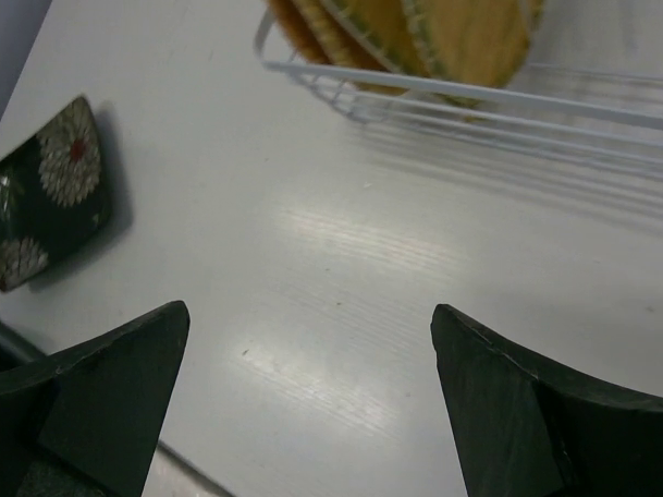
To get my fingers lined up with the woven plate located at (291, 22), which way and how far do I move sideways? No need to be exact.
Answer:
15 mm to the left
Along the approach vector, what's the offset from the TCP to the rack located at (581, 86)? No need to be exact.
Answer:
205 mm
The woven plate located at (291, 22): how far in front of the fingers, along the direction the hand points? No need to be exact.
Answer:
184 mm
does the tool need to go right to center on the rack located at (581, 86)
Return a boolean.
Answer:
true
